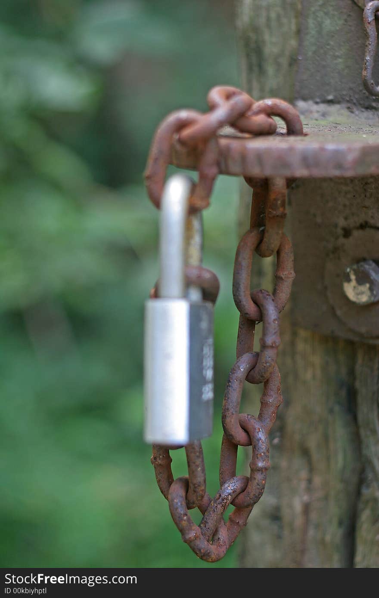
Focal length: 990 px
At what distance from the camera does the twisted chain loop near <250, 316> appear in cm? Approx. 33 cm.
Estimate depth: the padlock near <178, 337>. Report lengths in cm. Approx. 29 cm.
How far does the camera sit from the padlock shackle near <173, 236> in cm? Approx. 29 cm.
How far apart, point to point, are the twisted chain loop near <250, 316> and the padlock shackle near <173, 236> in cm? Approx. 5 cm.
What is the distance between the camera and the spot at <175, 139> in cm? Approx. 31 cm.
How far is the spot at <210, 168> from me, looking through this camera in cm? Approx. 30 cm.
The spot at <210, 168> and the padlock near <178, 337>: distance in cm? Approx. 5 cm.
